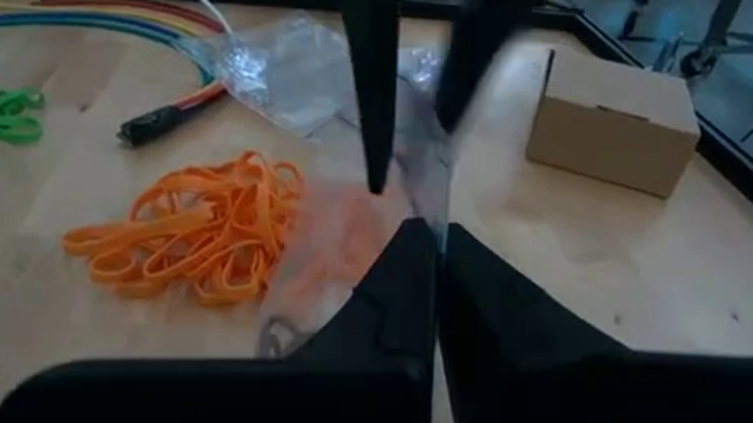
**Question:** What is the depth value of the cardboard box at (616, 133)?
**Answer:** 37.3 cm

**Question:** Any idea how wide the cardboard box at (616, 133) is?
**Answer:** 10.3 cm

